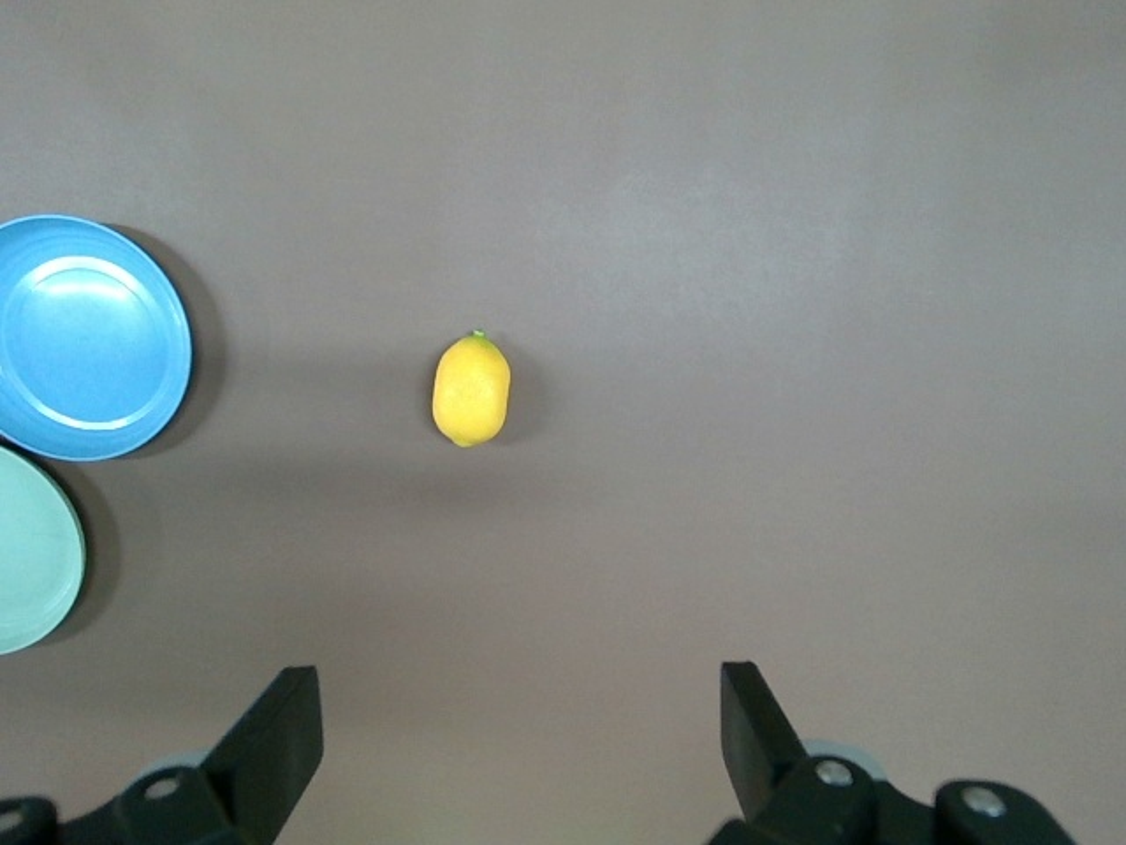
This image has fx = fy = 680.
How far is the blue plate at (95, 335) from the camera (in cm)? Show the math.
True size ≈ 19.4 cm
Edge pixels: (95, 224), (95, 458)
Size in pixels = 458 - 224 = 234 px
Depth = focal length · true size / size in pixels = 680 · 19.4 / 234 = 56.4 cm
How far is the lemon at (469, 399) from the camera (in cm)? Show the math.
True size ≈ 9.3 cm
Edge pixels: (465, 446), (477, 331)
Size in pixels = √((477 - 465)² + (446 - 331)²) = 116 px
Depth = focal length · true size / size in pixels = 680 · 9.3 / 116 = 54.5 cm
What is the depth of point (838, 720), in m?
0.64
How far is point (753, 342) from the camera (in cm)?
57.6
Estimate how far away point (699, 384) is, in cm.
58.4
